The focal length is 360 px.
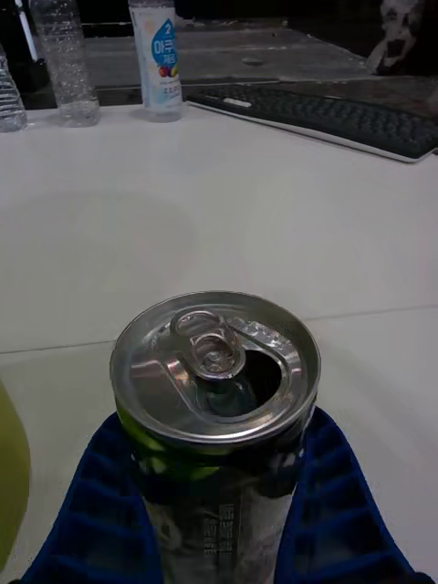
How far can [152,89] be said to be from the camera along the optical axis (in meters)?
0.549

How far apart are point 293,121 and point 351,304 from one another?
1.230ft

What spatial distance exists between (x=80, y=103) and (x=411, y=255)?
0.529 m

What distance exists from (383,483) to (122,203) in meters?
0.333

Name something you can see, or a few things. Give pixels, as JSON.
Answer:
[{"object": "can", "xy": [216, 401]}]

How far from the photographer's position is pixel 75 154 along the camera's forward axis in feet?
1.602

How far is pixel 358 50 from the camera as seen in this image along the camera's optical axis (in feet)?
15.467

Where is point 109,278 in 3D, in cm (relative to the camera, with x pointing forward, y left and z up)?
(28.4, 8.4, 1.3)

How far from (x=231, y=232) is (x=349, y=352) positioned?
0.524ft

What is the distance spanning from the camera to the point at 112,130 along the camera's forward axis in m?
0.557

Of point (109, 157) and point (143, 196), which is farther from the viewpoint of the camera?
point (109, 157)

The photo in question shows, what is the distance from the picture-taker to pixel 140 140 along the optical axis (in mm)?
523

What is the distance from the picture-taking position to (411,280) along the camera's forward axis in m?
0.275

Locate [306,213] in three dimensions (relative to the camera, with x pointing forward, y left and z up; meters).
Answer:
(0.355, -0.090, 0.080)

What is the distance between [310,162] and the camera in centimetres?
45.1

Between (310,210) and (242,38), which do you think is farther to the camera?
(242,38)

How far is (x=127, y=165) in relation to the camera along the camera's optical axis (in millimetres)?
455

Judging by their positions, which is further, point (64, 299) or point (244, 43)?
point (244, 43)
